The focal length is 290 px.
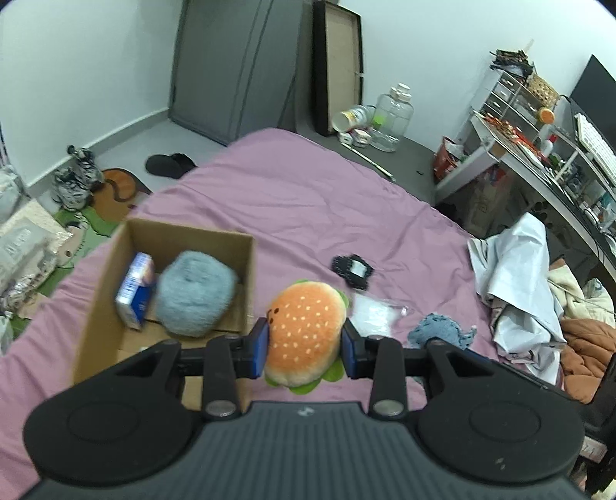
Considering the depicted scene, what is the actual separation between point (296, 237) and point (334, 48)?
679mm

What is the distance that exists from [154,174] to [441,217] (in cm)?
112.2

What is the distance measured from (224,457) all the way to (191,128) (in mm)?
1650

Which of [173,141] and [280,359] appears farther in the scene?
[173,141]

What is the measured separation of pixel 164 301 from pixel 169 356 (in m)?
0.209

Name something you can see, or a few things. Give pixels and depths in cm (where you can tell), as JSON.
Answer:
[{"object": "blue-and-white carton", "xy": [137, 292], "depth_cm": 26.6}, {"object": "plush hamburger", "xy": [306, 333], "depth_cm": 12.7}, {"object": "pink bedsheet", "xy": [308, 200], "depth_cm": 51.3}, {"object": "grey fluffy ball", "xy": [195, 294], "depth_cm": 26.9}, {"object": "open cardboard box", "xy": [246, 277]}, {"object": "jar", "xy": [393, 115], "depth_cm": 78.2}]

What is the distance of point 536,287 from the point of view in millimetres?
423

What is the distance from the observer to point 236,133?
1.320 m

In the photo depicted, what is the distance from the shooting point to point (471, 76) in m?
0.742

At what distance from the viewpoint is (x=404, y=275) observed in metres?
0.464

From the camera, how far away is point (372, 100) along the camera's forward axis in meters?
0.977

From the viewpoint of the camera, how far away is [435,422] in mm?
52

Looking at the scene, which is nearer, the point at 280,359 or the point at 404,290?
the point at 280,359

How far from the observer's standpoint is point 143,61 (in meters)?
0.976

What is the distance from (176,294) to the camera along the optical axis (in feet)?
0.870

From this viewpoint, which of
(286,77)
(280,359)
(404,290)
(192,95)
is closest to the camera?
(280,359)

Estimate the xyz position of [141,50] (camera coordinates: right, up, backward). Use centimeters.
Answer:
(-77.1, 96.9, -91.9)

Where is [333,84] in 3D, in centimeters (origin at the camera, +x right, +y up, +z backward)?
(8.5, 51.6, -74.6)
